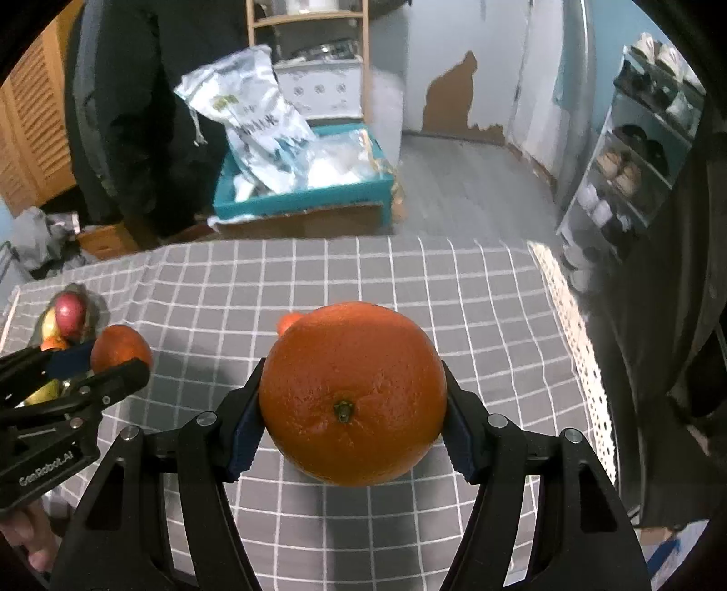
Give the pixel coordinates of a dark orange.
121,348
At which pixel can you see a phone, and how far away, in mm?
There isn't a phone in this view.
